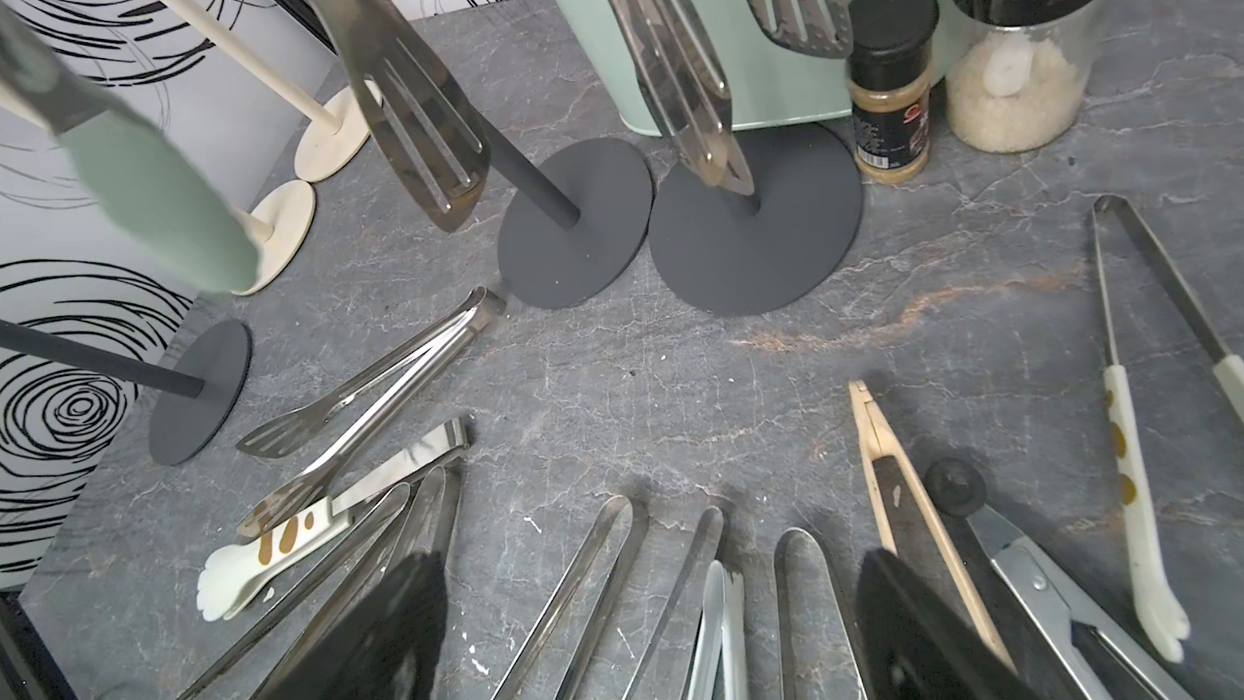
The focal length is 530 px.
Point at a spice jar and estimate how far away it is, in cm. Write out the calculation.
Pixel: (895, 11)
Opposite edges: (846, 80), (929, 83)
Apparent size = sqrt((929 - 846)**2 + (83 - 80)**2) = 83 px
Actual size ~ 3.8 cm
Depth = focal length * actual size / apparent size = 530 * 3.8 / 83 = 24.3 cm
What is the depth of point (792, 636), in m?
0.24
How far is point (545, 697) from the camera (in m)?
0.28
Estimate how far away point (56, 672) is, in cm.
46.2
